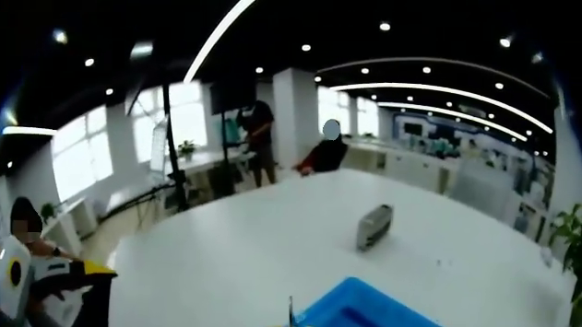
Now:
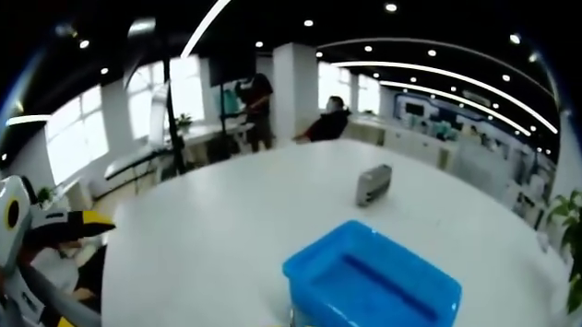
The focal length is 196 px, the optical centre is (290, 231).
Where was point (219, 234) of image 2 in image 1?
[222, 284]
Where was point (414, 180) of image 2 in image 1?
[416, 212]
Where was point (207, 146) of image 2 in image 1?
[209, 174]
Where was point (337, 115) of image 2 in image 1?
[336, 144]
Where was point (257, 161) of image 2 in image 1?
[259, 198]
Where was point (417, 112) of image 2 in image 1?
[415, 132]
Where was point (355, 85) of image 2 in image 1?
[354, 108]
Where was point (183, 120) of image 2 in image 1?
[186, 146]
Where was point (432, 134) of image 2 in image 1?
[431, 153]
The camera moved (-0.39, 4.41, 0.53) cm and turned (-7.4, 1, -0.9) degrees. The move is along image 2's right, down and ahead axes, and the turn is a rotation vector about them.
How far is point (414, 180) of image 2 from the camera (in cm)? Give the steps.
Same point in image 1: (416, 212)
Lens distortion: too large to triangulate
Depth ≈ 53.9 cm
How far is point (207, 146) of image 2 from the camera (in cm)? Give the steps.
Same point in image 1: (209, 174)
Lens distortion: too large to triangulate
Depth ≈ 226.9 cm
